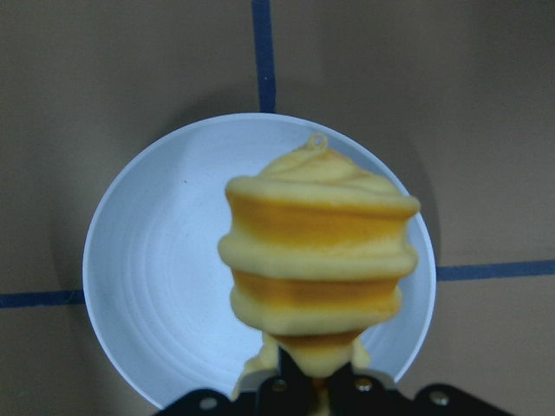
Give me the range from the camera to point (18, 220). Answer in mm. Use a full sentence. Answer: Looking through the camera, point (18, 220) is about 253 mm away.
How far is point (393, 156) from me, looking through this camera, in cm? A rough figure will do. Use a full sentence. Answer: Point (393, 156) appears at a camera distance of 24 cm.
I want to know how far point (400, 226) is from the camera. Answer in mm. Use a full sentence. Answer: Point (400, 226) is at a depth of 116 mm.
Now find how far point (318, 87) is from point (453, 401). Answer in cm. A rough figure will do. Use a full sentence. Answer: The vector from point (453, 401) to point (318, 87) has a length of 17 cm.
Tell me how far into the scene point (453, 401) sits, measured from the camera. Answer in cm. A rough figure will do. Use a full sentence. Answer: The range from the camera to point (453, 401) is 10 cm.
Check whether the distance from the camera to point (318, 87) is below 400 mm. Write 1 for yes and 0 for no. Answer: 1
